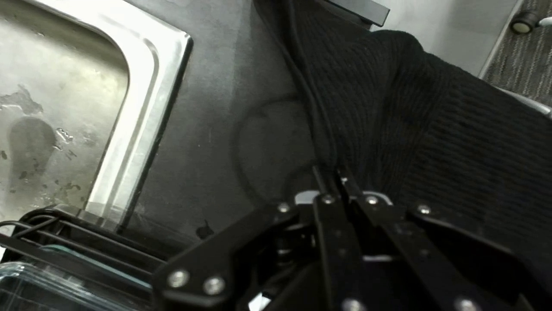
The surface at (492, 36) appears at a camera distance of 47.9 inches.
From the lens, the surface at (106, 213) is about 13.1 inches away.
The Euclidean distance from the surface at (514, 134) to the surface at (498, 58) measures 45.1 inches.
The camera sees the surface at (163, 187) at a depth of 13.2 inches.
